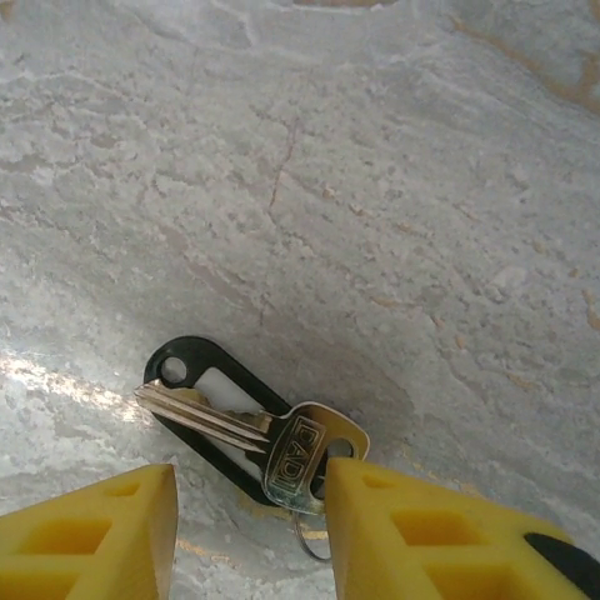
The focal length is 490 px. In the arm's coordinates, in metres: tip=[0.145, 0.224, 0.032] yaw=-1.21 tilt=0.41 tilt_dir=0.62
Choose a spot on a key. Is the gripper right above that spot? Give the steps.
Key: at (288, 444)
Where the gripper would land: (259, 456)
Gap right in the image ≈ 0.006 m
Gap up in the image ≈ 0.003 m
Image right, in the arm's axes = (cos(yaw), sin(yaw)) = (cos(-1.21), sin(-1.21)) = (0.353, -0.936)
Image up, in the arm's axes = (-sin(yaw), cos(yaw)) = (0.936, 0.353)
Move = gap right × image right + gap up × image up = 0.006 × (0.353, -0.936) + 0.003 × (0.936, 0.353) = (0.005, -0.005) m
Goal = tip + move = (0.145, 0.224) + (0.005, -0.005) = (0.150, 0.219) m
Length of the move = √(0.005² + (-0.005)²) = 0.007 m
Lined up (within 0.02 m)? 0.007 < 0.02, so yes
